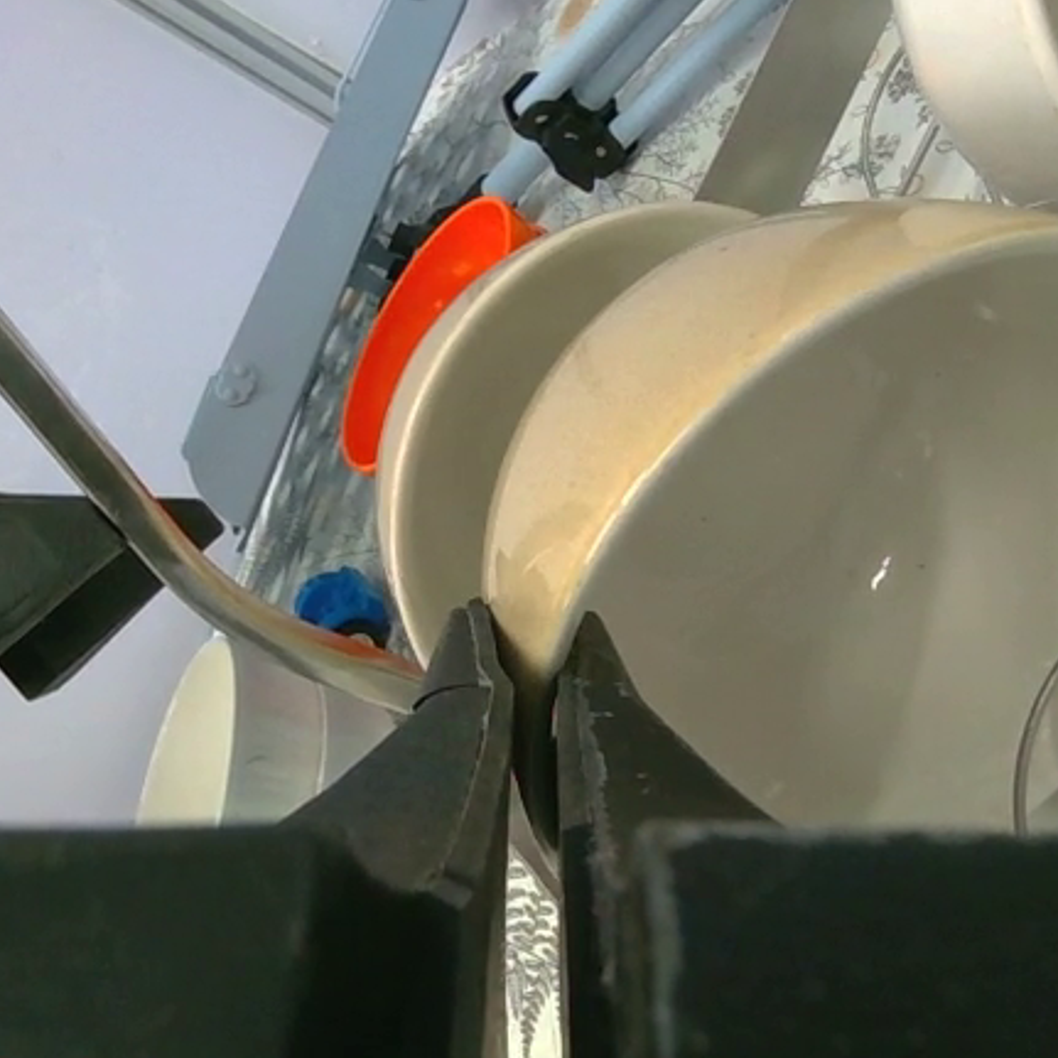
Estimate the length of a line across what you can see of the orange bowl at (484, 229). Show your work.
Actual size ≈ 11.3 cm
Edge pixels: (341, 437), (508, 201)
Size in the image = √((508 - 341)² + (437 - 201)²) = 289 px
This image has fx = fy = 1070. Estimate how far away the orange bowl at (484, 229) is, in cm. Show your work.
Distance = focal length × actual size / size in the image = 1070 × 11.3 / 289 = 41.8 cm
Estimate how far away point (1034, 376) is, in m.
0.155
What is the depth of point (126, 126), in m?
0.760
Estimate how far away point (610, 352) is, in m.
0.137
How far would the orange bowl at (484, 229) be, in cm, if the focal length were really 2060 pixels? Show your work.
Distance = focal length × actual size / size in the image = 2060 × 11.3 / 289 = 80.5 cm
